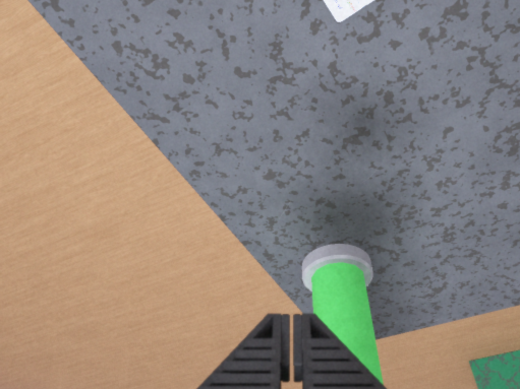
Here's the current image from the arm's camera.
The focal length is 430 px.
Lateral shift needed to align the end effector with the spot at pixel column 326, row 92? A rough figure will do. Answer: Right: 3 cm.
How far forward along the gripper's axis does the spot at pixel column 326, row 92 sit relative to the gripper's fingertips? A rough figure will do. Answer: 28 cm.
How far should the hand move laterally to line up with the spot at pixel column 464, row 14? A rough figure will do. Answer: Right: 14 cm.
